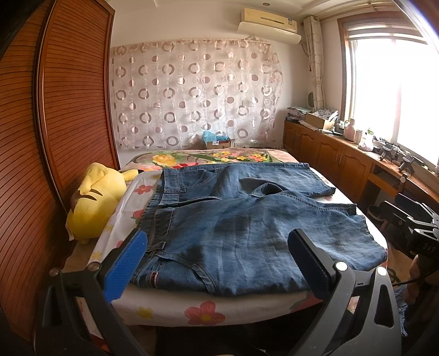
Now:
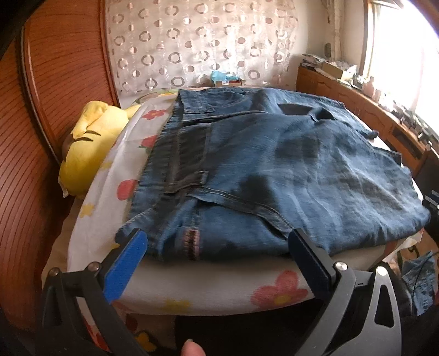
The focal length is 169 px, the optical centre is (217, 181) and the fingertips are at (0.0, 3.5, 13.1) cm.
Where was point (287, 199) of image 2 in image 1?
[214, 260]
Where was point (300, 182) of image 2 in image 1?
[229, 248]
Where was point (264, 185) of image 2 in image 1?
[200, 251]
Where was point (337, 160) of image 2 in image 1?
[270, 228]
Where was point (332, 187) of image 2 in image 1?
[259, 250]
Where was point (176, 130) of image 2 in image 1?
[155, 208]
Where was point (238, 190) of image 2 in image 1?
[185, 253]
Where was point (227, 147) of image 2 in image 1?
[178, 228]
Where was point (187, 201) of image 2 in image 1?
[154, 257]
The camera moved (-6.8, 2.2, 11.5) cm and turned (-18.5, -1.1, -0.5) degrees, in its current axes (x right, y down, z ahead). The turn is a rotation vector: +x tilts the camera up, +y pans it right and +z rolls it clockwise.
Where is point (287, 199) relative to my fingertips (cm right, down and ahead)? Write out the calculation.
Same point in image 1: (214, 260)
Lens distortion: too large to triangulate
Depth by eye: about 14.6 cm
Right of the camera: about 6.5 cm
Down from the camera: about 1.7 cm
Offset = (right, down, depth) - fingertips = (6.5, 1.7, 14.6) - (0.0, 3.5, 13.1) = (6.5, -1.8, 1.5) cm
Would closing now pinch that exact spot? no
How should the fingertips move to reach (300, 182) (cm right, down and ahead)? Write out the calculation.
Same point in image 1: (229, 248)
Lens distortion: too large to triangulate
Depth by eye: about 16.5 cm
Right of the camera: about 8.9 cm
Down from the camera: about 0.1 cm
Offset = (right, down, depth) - fingertips = (8.9, 0.1, 16.5) - (0.0, 3.5, 13.1) = (8.9, -3.4, 3.4) cm
Would closing now pinch that exact spot? no
